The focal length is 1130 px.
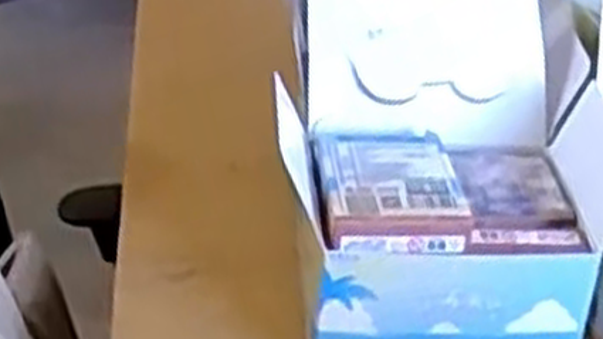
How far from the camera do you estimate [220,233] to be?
0.710 meters

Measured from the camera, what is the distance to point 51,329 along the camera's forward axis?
2.519 feet

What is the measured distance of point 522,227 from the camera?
0.576 metres

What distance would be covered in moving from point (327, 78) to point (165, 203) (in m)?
0.158

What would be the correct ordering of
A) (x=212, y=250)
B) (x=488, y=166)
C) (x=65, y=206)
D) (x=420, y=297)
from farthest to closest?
1. (x=65, y=206)
2. (x=212, y=250)
3. (x=488, y=166)
4. (x=420, y=297)

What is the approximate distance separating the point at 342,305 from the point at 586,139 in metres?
0.178

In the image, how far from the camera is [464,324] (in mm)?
562

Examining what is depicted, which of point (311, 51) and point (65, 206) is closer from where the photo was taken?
point (311, 51)

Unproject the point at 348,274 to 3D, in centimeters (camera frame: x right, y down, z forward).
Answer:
(2.2, 5.0, 54.4)

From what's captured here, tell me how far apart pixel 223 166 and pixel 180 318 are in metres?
0.148

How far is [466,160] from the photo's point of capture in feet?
2.018

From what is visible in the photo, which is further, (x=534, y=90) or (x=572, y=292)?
(x=534, y=90)

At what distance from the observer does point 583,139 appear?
2.056 feet

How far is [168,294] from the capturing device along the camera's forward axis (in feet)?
2.122

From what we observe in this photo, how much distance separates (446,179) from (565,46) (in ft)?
0.531

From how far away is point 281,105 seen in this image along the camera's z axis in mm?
607

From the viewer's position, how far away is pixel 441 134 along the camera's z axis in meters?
0.624

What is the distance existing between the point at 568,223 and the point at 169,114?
322 mm

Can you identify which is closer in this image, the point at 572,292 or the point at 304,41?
the point at 572,292

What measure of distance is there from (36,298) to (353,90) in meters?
0.264

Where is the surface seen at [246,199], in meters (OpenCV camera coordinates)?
(-0.035, 0.019, 0.726)

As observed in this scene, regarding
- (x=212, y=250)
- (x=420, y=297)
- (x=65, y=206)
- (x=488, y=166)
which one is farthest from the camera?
(x=65, y=206)

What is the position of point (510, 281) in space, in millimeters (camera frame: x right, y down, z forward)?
(102, 54, 552)
